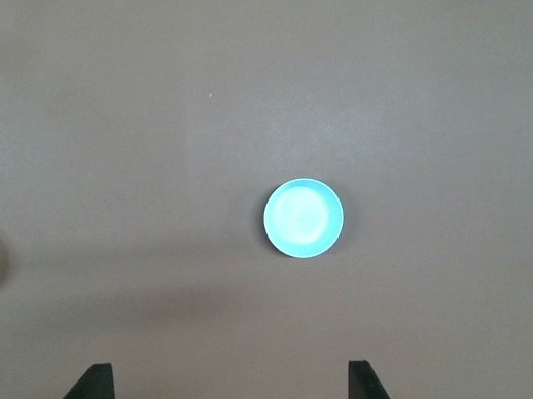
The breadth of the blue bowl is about twelve centimetres.
